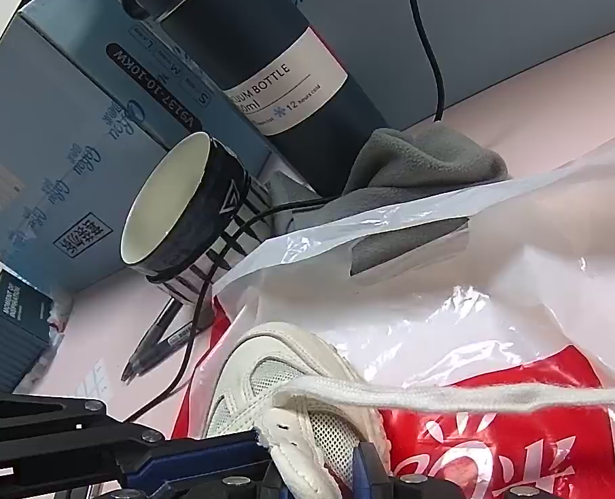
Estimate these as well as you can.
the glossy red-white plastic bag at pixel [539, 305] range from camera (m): 0.182
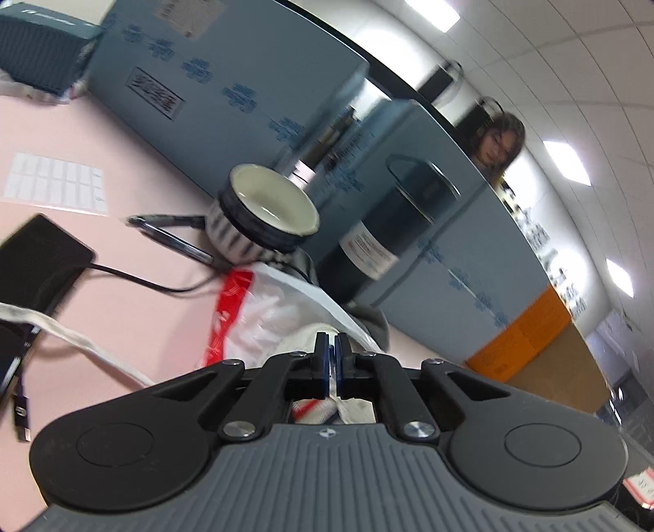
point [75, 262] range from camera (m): 0.170
